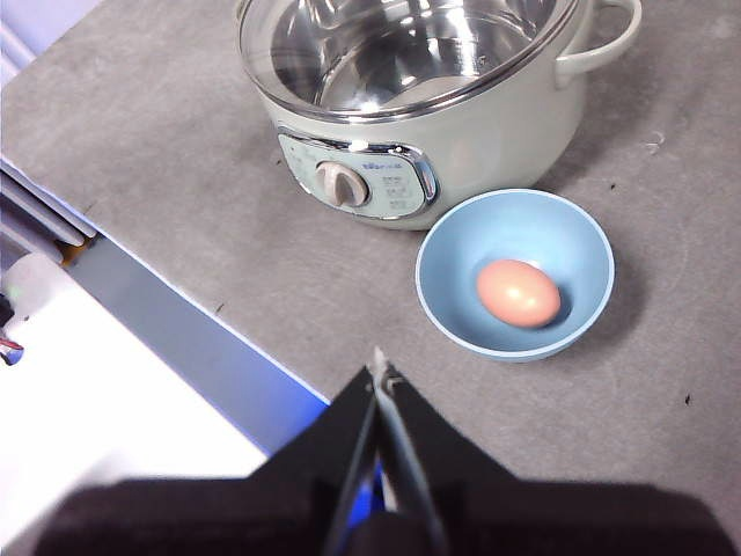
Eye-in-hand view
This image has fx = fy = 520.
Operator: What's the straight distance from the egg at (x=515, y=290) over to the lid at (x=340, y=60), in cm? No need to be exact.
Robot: That's roughly 26 cm.
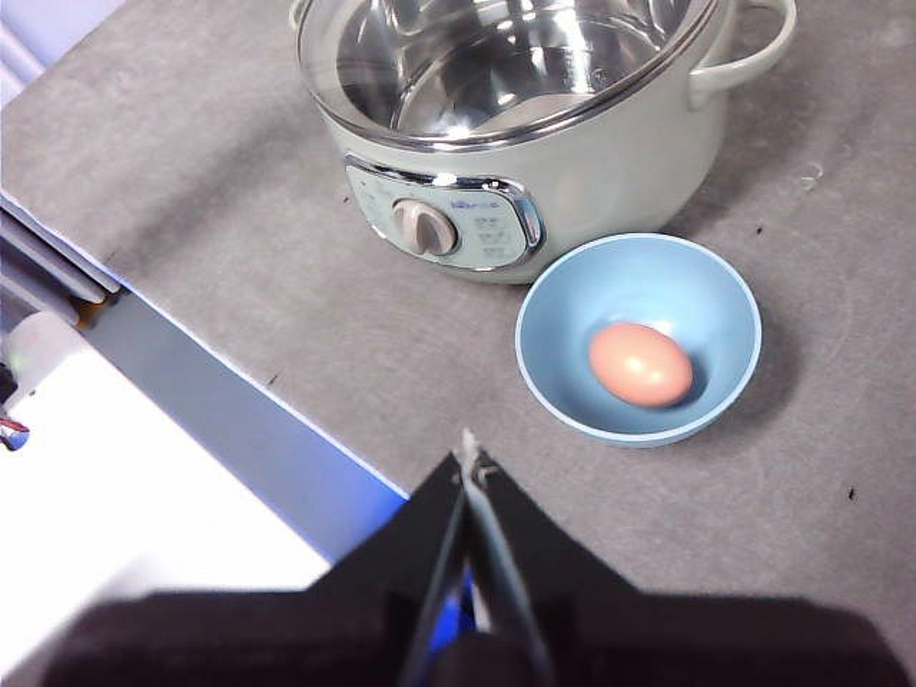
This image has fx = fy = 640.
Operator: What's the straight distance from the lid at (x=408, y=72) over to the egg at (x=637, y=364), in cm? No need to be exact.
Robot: That's roughly 26 cm.
